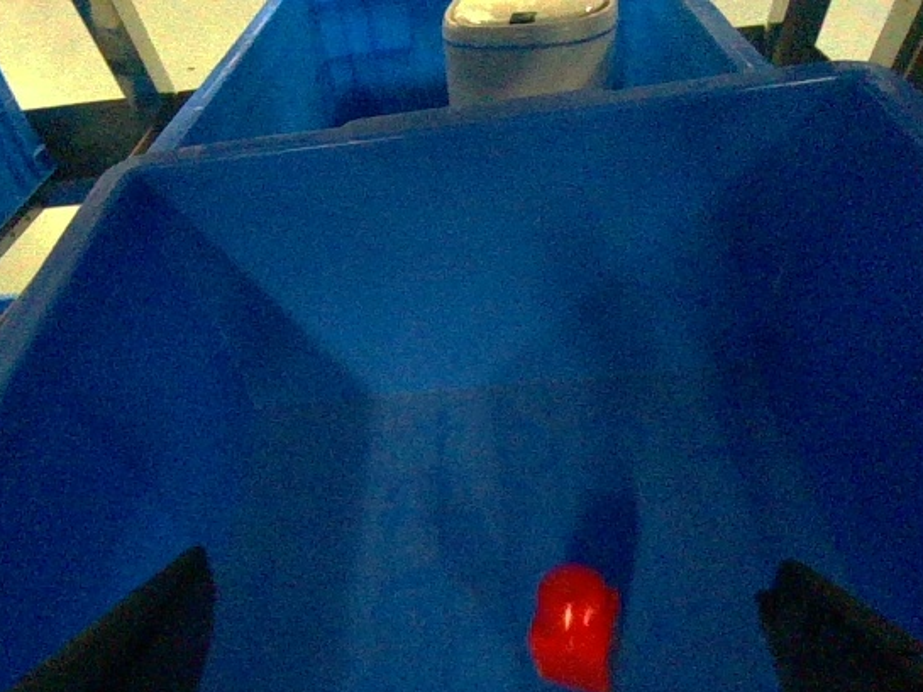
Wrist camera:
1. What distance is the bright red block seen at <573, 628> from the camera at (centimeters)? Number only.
27.0
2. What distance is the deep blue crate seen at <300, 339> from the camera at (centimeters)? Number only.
40.1
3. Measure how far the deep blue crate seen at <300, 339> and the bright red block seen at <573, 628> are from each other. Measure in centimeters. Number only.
22.8
